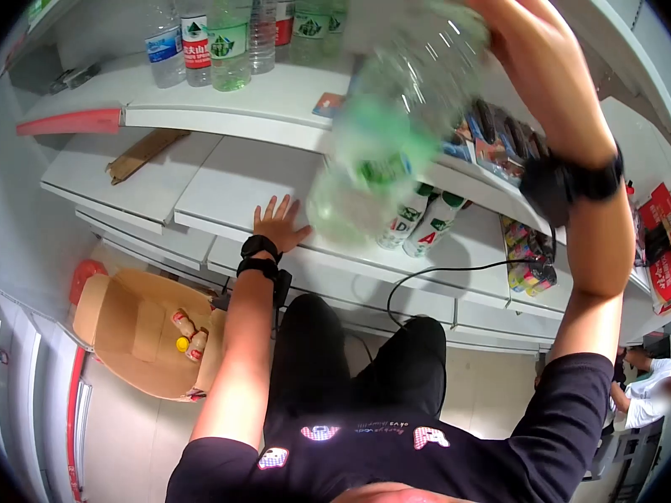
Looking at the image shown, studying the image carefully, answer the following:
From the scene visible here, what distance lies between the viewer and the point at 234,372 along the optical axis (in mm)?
275

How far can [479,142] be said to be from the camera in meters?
0.322

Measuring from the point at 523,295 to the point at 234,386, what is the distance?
0.719 meters

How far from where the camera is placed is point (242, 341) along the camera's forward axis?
304 mm

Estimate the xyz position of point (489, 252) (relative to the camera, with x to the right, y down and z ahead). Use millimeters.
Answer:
(422, 5, 613)

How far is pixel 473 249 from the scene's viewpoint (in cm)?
60.4

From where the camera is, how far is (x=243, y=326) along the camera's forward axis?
32.0cm

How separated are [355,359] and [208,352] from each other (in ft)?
4.691

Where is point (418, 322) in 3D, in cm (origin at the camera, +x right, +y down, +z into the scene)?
(27.4, 23.6, 80.1)

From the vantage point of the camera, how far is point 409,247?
1.827ft

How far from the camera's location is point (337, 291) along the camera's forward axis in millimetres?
816

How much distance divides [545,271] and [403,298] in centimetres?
45.8

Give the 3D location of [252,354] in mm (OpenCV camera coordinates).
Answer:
(-108, 133, 302)

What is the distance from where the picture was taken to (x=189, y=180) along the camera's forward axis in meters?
0.578

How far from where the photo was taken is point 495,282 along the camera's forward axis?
0.569 metres
